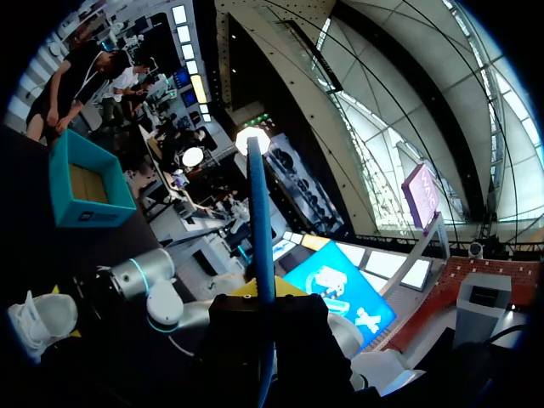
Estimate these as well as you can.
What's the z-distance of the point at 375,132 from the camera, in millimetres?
Looks like 4089 mm.
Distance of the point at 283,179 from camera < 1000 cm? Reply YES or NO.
YES
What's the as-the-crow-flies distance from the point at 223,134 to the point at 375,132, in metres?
About 5.146 m apart.
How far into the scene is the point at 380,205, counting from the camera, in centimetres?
Approximately 489.3 cm.
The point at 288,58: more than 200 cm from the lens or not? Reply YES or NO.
YES
